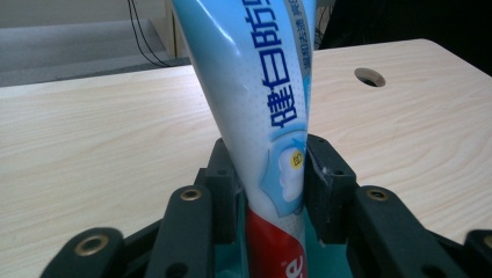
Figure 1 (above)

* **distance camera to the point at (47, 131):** 23.9cm
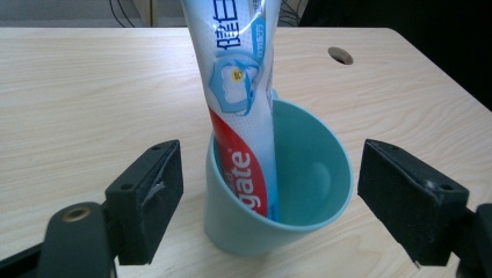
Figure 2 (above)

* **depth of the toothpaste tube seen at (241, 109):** 11.9cm
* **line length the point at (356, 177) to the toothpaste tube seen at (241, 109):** 21.5cm
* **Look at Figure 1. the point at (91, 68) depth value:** 124.9cm
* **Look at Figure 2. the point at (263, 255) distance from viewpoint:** 20.6cm
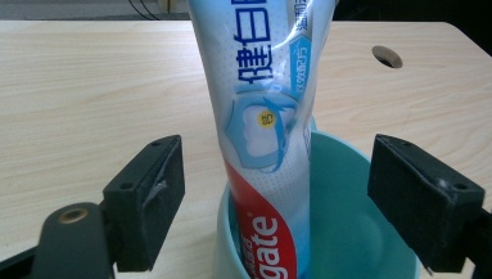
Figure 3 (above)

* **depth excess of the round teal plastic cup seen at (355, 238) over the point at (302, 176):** 4.7cm
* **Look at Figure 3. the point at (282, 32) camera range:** 8.2cm
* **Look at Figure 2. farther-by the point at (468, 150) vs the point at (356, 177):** 9.6cm
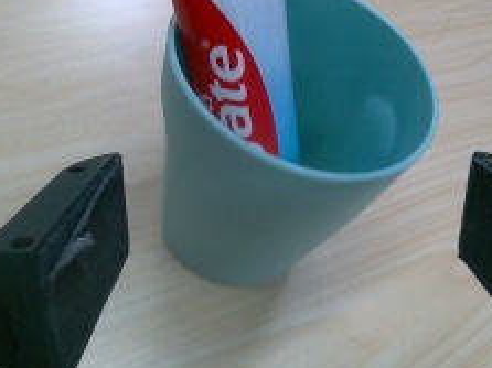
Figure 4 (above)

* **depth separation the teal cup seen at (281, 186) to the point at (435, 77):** 19.8cm
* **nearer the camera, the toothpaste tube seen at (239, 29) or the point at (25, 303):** the point at (25, 303)
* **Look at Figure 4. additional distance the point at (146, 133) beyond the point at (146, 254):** 3.2cm
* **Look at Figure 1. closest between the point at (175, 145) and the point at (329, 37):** the point at (175, 145)
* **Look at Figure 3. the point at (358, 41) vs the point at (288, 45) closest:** the point at (288, 45)
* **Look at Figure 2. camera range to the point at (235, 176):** 13.8cm
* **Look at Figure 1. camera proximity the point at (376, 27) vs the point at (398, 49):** the point at (398, 49)
